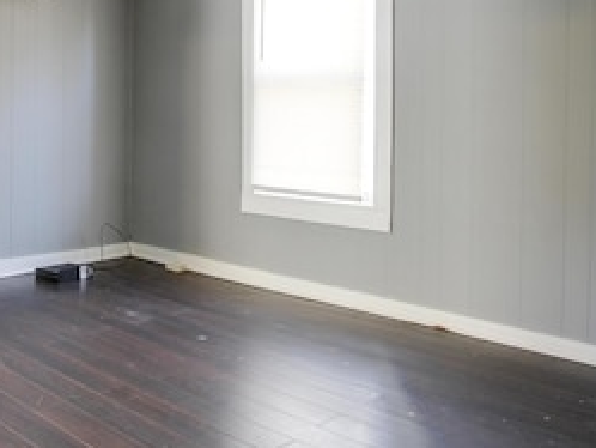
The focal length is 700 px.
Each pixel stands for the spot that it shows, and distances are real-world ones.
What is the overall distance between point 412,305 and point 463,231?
518 millimetres

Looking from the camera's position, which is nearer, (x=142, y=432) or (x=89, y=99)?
(x=142, y=432)

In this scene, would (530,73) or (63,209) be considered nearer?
(530,73)

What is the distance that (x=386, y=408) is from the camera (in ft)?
9.86

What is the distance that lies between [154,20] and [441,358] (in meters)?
3.19

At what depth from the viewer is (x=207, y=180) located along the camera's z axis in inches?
199

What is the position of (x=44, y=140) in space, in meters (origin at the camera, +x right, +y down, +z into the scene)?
(-1.84, -0.60, 4.79)

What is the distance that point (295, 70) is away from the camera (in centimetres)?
453

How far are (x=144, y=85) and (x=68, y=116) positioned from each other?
69 cm

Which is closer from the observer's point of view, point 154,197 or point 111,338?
point 111,338

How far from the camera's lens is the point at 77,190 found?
5.09 m

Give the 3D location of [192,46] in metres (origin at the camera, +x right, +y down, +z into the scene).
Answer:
(-0.78, -1.30, 4.99)

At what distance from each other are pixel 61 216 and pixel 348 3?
2.53m

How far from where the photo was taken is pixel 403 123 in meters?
4.15

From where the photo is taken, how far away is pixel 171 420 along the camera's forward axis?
8.84 ft

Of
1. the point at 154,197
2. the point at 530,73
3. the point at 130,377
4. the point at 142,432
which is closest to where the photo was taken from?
the point at 142,432

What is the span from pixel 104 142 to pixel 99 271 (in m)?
1.03

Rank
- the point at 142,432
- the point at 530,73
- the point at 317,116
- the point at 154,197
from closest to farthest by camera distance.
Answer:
the point at 142,432
the point at 530,73
the point at 317,116
the point at 154,197

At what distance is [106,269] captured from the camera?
16.5ft

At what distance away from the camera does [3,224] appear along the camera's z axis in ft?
15.1

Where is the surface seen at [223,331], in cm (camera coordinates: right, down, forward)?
(-42, 56, 380)

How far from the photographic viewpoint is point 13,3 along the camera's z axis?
4430mm

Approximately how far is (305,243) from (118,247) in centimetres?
169
